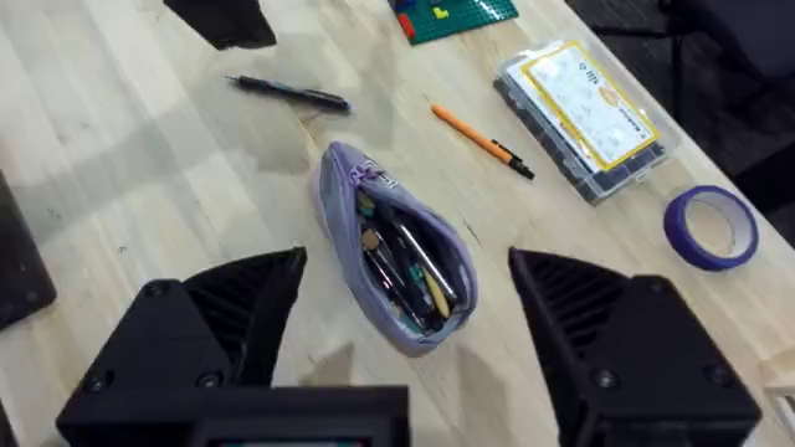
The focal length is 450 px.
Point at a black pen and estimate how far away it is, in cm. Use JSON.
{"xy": [313, 97], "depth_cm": 52.3}
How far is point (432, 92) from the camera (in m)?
0.554
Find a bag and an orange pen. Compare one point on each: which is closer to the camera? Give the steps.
Bag: at (349, 175), depth: about 40.3 cm
Orange pen: at (490, 144), depth: about 52.8 cm
Depths: 40.3 < 52.8
Answer: bag
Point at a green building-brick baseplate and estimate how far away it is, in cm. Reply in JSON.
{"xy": [462, 19], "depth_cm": 59.4}
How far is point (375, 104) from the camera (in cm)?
54.0
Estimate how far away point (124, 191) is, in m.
0.472
